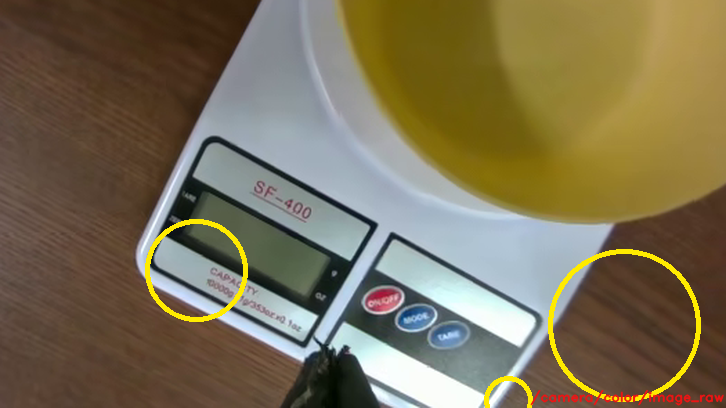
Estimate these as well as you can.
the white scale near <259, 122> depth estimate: 15.6 cm
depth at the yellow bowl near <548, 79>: 14.7 cm
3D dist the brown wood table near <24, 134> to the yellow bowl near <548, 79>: 19.4 cm
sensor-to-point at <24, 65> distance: 16.8 cm
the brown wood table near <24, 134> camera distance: 17.0 cm
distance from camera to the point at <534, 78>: 14.7 cm
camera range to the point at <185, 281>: 16.4 cm
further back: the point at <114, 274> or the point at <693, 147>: the point at <114, 274>
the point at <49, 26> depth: 16.9 cm
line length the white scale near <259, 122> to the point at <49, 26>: 9.5 cm
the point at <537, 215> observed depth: 10.3 cm
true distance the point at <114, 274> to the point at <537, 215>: 16.1 cm
